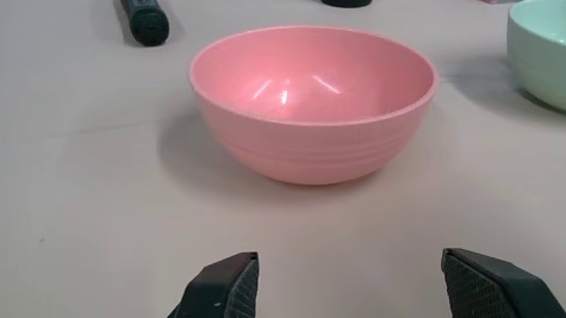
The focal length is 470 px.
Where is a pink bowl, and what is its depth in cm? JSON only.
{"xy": [315, 105], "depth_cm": 32.0}
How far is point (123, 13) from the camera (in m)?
0.518
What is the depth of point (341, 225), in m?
0.242
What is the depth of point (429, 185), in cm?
27.1
